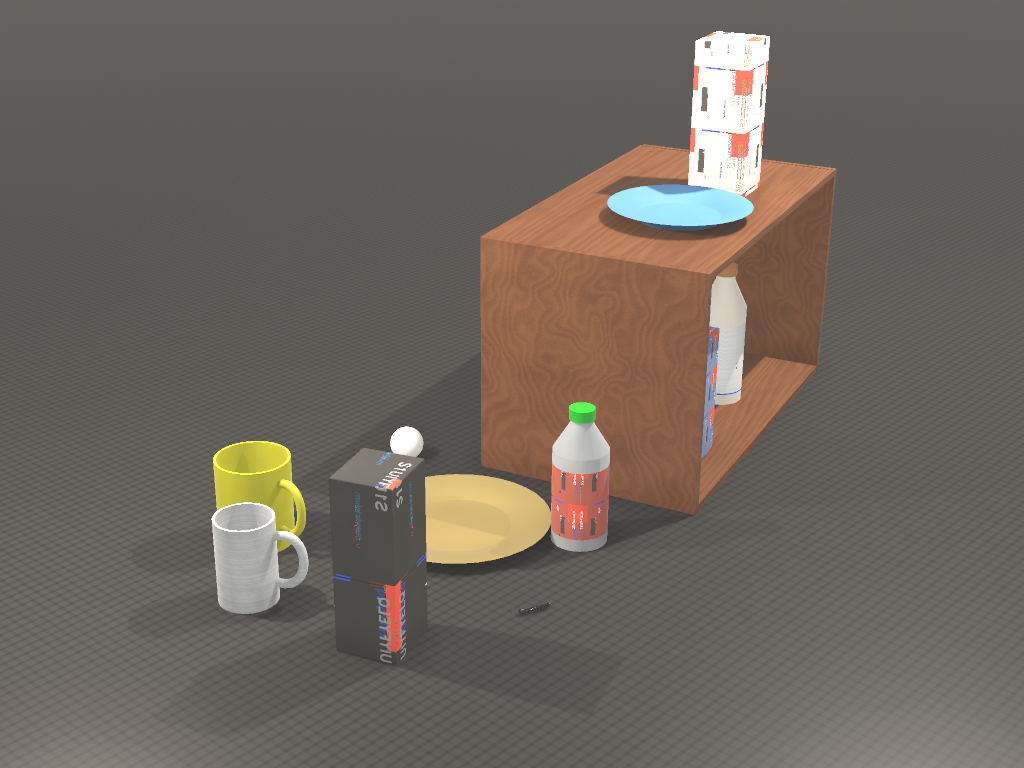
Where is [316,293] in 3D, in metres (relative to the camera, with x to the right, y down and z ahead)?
(-0.328, -0.152, 2.558)

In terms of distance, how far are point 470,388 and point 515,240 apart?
408mm

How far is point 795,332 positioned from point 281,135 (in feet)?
5.578

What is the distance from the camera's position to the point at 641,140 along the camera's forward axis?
11.606 ft

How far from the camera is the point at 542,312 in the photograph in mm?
1836

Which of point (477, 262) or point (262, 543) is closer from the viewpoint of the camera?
point (262, 543)

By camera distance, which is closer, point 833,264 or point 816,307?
point 816,307

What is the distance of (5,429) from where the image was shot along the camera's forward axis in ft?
6.732

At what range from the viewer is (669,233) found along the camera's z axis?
6.101 feet

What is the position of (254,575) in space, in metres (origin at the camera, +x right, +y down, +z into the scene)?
(-0.272, 0.202, 1.611)

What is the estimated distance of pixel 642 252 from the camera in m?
1.791

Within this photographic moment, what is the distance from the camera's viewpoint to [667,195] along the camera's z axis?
1977mm

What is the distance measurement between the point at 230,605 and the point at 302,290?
1025 millimetres

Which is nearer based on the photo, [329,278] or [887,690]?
[887,690]

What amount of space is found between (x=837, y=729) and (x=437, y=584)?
47.1 centimetres

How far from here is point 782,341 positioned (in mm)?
2263

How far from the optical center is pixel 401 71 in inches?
167.08
